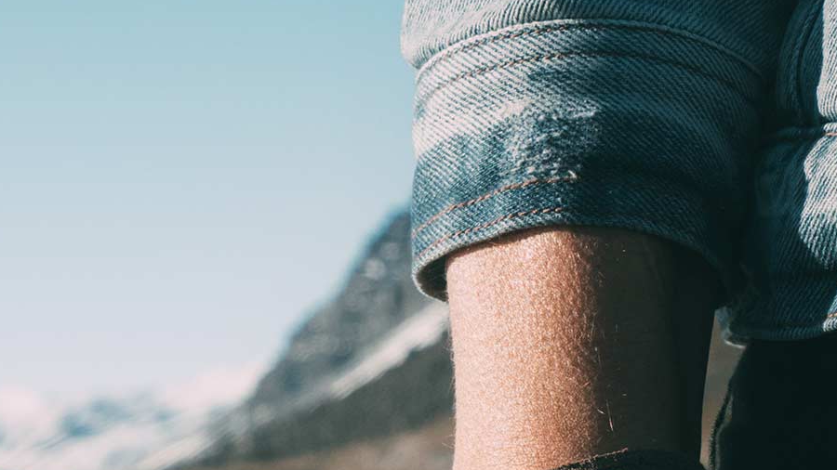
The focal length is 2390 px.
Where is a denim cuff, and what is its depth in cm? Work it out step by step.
Pixel: (581, 138)
Edges: (418, 153), (756, 124)
Size in pixels = sqrt((756 - 418)^2 + (153 - 124)^2) = 339 px
True size ≈ 8.6 cm
Depth = focal length * true size / size in pixels = 2390 * 8.6 / 339 = 60.6 cm
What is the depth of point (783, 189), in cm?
62.1
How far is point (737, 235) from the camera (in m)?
0.637
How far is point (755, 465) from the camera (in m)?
0.631
